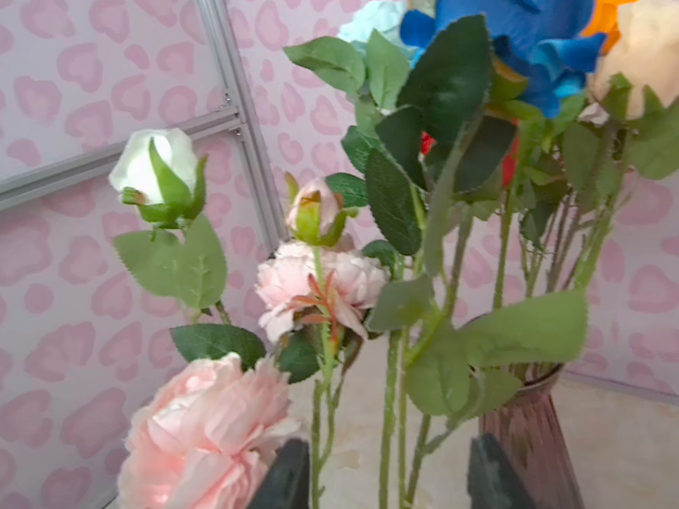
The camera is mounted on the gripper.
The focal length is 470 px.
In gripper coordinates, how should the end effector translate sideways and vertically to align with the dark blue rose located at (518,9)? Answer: 4.7 cm right, then 6.8 cm up
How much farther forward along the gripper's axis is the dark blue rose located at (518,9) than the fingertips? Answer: 10.5 cm
